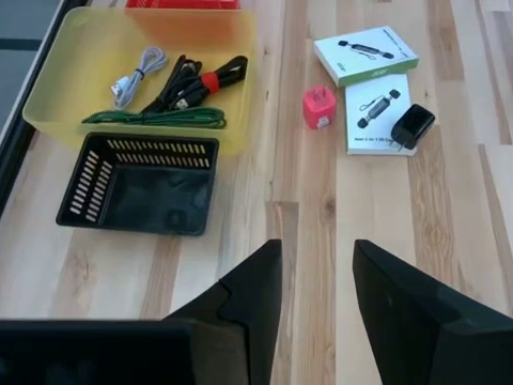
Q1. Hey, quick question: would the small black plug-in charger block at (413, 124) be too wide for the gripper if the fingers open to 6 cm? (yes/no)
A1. no

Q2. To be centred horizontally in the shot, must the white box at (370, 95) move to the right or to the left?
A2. left

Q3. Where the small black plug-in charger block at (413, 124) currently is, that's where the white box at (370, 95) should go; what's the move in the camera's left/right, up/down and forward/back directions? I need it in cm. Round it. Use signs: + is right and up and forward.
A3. +4, -5, -5

